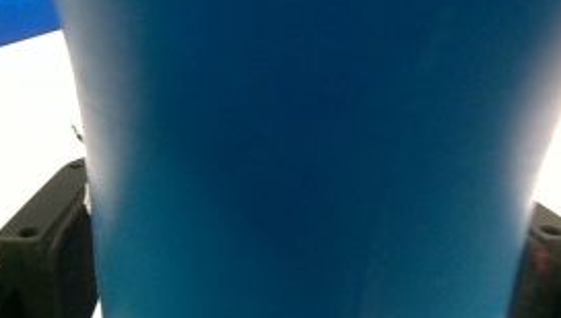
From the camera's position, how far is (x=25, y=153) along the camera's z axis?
238 millimetres

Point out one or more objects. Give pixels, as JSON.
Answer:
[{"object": "bottle", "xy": [306, 155]}]

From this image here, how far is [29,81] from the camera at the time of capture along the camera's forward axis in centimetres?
32.1

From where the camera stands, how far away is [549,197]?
0.229 m

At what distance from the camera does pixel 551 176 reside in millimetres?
244
